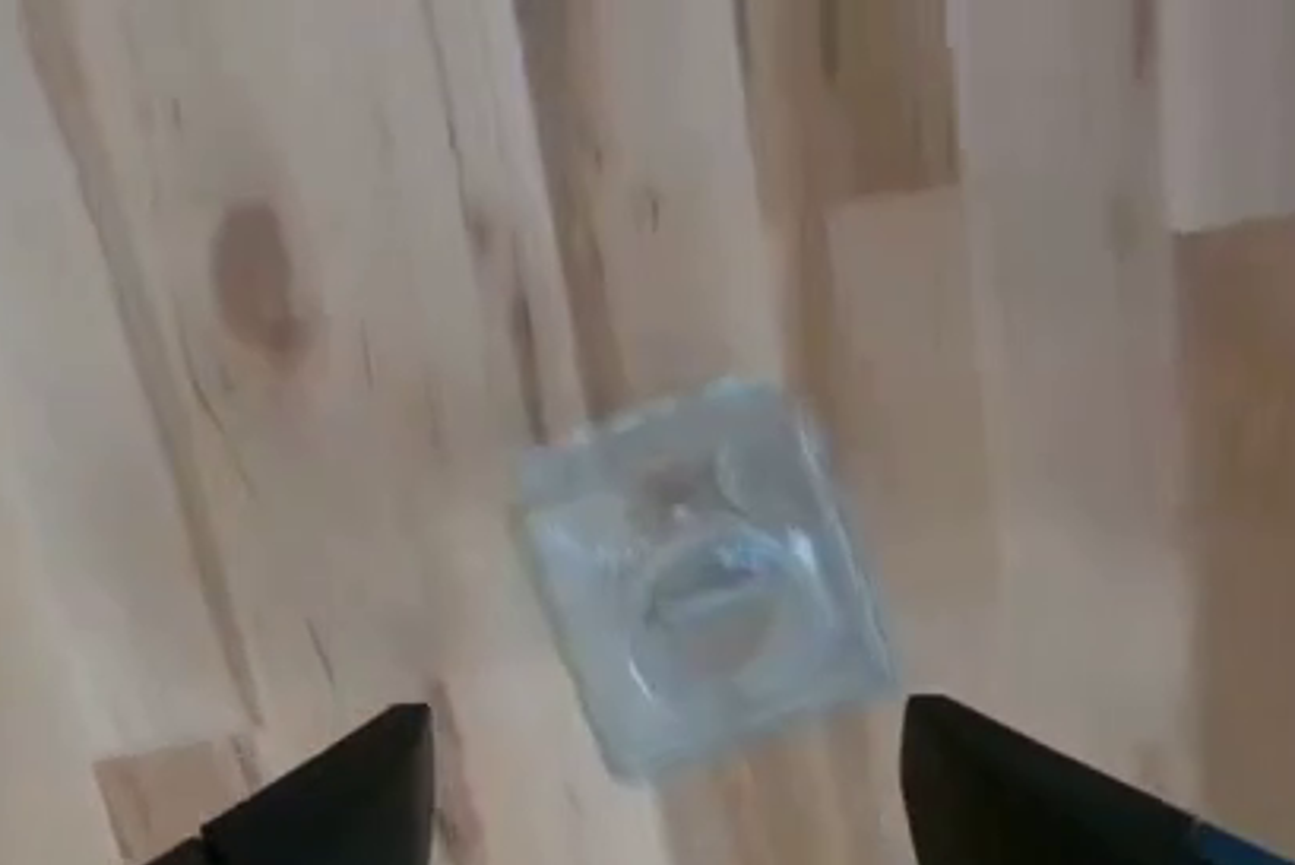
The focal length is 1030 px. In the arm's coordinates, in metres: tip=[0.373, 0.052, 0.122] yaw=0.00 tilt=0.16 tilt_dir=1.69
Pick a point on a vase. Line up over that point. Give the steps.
Vase: pixel (704, 575)
Going straight down, the gripper lands at: (631, 539)
Gap right in the image ≈ 0.017 m
Gap up in the image ≈ -0.008 m
Image right, in the arm's axes = (cos(yaw), sin(yaw)) = (cos(0.00), sin(0.00)) = (1.000, 0.000)
Image up, in the arm's axes = (-sin(yaw), cos(yaw)) = (0.000, 1.000)
Move = gap right × image right + gap up × image up = 0.017 × (1.000, 0.000) + (-0.008) × (0.000, 1.000) = (0.017, -0.008) m
Target = tip + move = (0.373, 0.052) + (0.017, -0.008) = (0.390, 0.044) m
Length of the move = √(0.017² + (-0.008)²) = 0.019 m
Lined up already (within 0.02 m)? 0.019 < 0.02, so yes
